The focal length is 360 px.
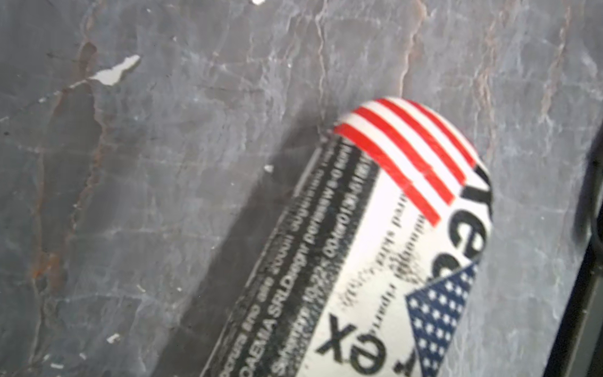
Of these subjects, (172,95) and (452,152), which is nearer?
(452,152)

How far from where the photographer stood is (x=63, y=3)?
124 mm

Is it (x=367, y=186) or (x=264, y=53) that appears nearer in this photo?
(x=367, y=186)

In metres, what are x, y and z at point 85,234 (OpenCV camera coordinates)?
(-0.070, 0.014, 0.118)

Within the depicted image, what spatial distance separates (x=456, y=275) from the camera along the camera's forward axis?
9.1 centimetres

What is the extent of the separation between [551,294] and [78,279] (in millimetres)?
172

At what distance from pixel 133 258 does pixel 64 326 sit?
2.8cm

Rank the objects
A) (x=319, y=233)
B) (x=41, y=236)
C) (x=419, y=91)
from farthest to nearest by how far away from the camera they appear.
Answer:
(x=419, y=91), (x=41, y=236), (x=319, y=233)

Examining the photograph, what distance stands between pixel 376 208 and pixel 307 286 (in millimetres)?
25

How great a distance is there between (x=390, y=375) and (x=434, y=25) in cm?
12.1

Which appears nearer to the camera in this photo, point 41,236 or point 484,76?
point 41,236

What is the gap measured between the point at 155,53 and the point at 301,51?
0.05 m

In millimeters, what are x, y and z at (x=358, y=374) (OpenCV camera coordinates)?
(13, 40, 81)

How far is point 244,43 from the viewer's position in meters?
0.13

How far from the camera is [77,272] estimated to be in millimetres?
116

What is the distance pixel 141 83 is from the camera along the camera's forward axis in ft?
0.41

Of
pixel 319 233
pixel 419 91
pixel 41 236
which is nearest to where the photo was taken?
pixel 319 233

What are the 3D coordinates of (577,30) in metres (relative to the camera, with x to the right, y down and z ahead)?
(0.117, -0.063, 0.149)

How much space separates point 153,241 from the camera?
12.0 cm

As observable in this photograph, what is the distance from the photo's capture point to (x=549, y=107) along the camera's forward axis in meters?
0.14

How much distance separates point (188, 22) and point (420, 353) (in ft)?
0.40

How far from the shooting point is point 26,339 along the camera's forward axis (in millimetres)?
113

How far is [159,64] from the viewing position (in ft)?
0.41
